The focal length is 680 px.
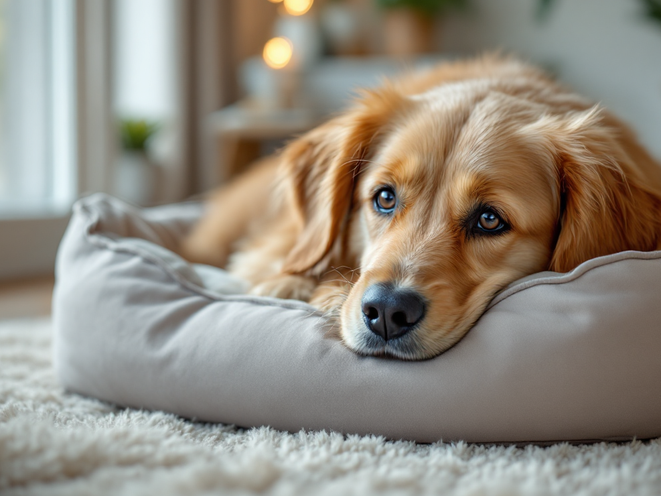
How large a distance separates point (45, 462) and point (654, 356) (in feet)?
3.36

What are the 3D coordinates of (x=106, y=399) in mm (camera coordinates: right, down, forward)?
(-510, 343, 1570)

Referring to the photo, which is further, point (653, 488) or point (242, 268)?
point (242, 268)

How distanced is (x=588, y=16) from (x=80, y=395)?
4.99m

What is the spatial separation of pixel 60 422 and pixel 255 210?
119 cm

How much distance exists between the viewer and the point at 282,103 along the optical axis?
478 cm

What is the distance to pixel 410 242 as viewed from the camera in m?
1.44

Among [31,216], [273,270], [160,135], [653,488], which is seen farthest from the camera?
[160,135]

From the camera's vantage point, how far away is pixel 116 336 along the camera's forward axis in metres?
1.52

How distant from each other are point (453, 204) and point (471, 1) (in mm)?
4615

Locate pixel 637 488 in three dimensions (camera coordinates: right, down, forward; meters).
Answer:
(0.47, 0.36, 1.03)

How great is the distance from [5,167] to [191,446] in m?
3.28

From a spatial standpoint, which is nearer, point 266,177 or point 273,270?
point 273,270

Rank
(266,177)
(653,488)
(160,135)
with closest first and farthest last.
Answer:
1. (653,488)
2. (266,177)
3. (160,135)

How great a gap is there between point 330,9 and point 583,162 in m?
4.38

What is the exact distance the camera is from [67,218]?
3897 millimetres

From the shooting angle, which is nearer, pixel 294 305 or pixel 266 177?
pixel 294 305

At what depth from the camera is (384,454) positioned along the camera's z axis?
1.18 meters

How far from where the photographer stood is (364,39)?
18.1 ft

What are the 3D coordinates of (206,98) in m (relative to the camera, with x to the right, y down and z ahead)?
(-0.93, -1.13, 5.16)

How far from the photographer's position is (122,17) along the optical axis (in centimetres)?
492

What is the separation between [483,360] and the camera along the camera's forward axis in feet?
4.03

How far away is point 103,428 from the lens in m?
1.23
